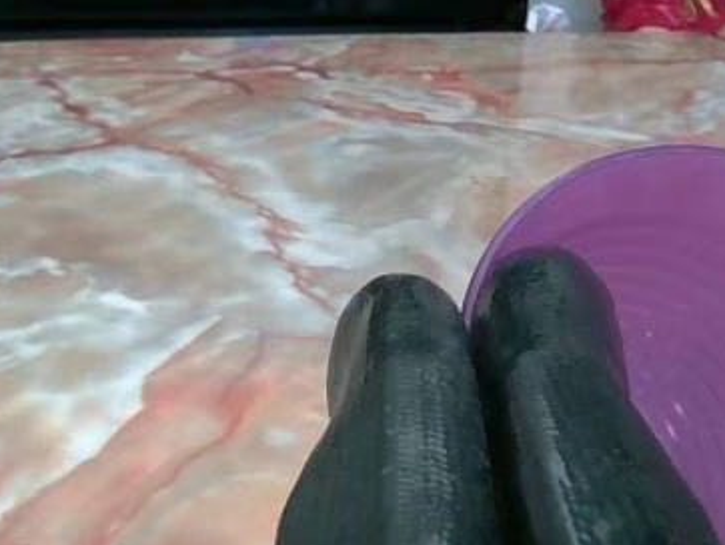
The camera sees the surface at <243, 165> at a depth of 55.3 cm.
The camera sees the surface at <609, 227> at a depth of 12.9 cm.
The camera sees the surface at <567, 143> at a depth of 60.1 cm.
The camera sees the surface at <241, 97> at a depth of 69.8 cm.
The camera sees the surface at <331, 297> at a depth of 39.7 cm.
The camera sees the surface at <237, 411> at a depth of 31.8 cm.
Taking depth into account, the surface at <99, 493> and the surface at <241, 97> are 47.6 cm apart.
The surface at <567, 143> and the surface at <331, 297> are 28.7 cm apart.
